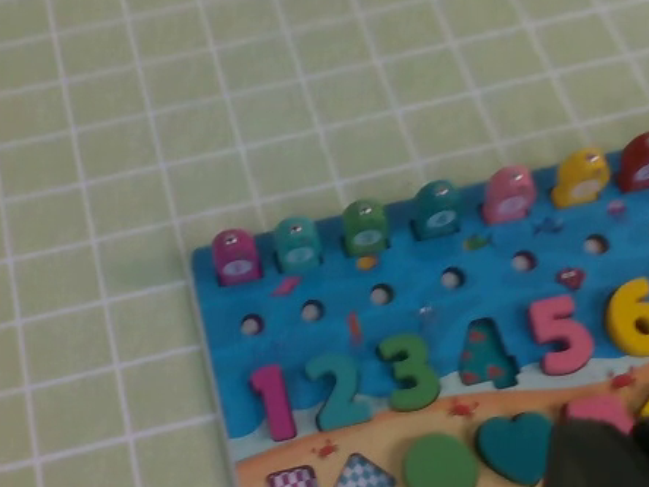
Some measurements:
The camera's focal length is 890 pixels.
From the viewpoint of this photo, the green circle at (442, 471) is 43.4 cm away.
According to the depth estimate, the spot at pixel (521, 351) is 46.8 cm from the camera.
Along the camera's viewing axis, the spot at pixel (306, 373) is 46.4 cm out.
